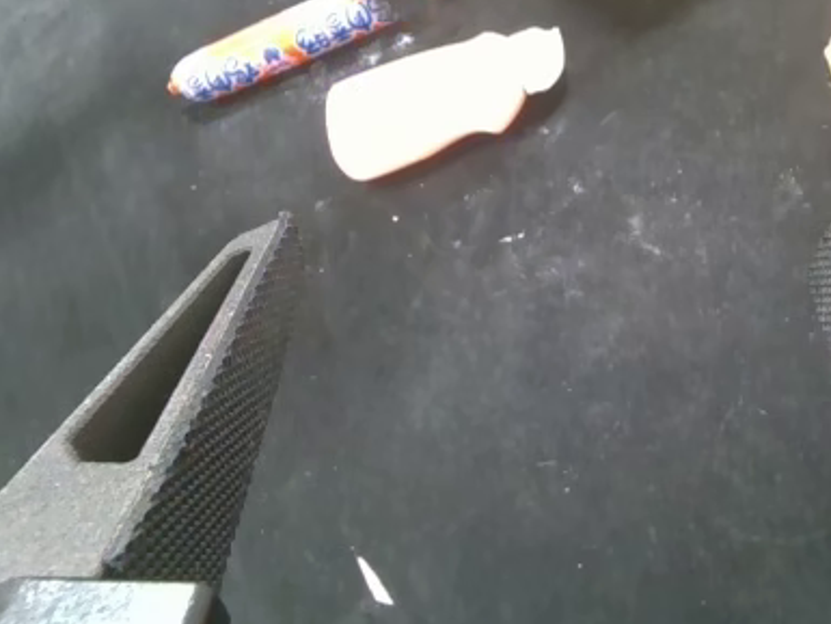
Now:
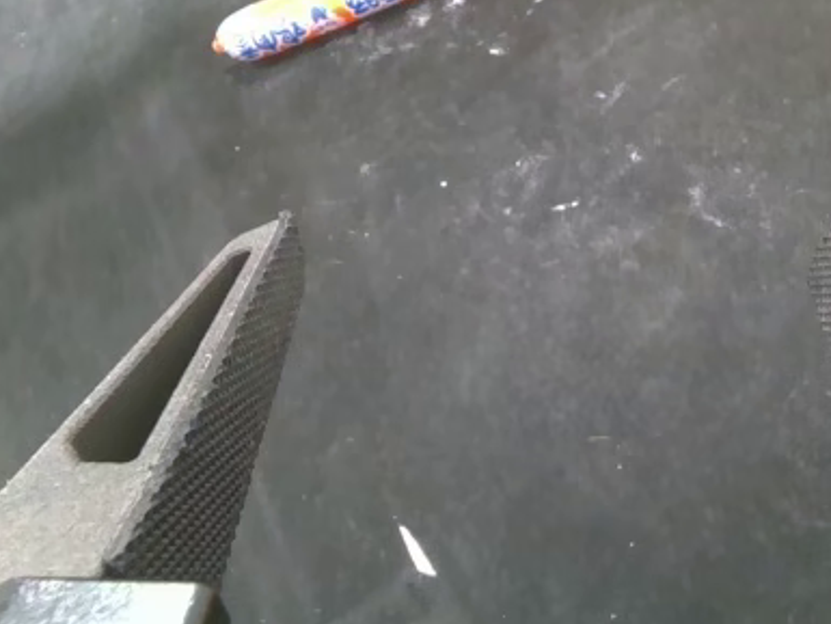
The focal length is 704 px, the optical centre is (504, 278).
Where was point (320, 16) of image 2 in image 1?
[273, 56]
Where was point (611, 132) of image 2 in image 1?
[555, 166]
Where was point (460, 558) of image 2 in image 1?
[417, 586]
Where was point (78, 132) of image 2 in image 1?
[35, 175]
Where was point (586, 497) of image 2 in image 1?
[535, 521]
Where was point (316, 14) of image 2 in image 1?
[268, 54]
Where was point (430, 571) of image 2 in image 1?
[388, 600]
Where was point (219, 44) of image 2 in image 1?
[174, 85]
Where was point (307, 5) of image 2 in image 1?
[260, 46]
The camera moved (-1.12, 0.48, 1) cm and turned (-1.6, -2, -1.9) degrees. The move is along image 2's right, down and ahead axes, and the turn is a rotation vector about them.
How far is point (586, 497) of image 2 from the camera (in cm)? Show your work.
Match in image 1: (535, 521)
Lens distortion: small
Corrected for the turn = (535, 521) rotated by (1.6, 2, 1.9) degrees = (552, 501)
Parallax in x = 552 - 586 = -34 px
Pixels from centre = 552 - 504 = 48 px
Depth = (focal length · move right - pixels from centre · move ahead) / parallax = (704 · (-1.12) - 48 · 1) / (-34) = (-788.48 - 48) / (-34) = -836.48 / (-34) = 24.6 cm
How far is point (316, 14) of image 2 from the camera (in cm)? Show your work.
Match in image 1: (268, 54)
Lens distortion: small
Corrected for the turn = (268, 54) rotated by (1.6, 2, 1.9) degrees = (301, 27)
Parallax in x = 301 - 316 = -15 px
Pixels from centre = 301 - 504 = -203 px
Depth = (focal length · move right - pixels from centre · move ahead) / parallax = (704 · (-1.12) - (-203) · 1) / (-15) = (-788.48 - (-203)) / (-15) = -585.48 / (-15) = 39.0 cm
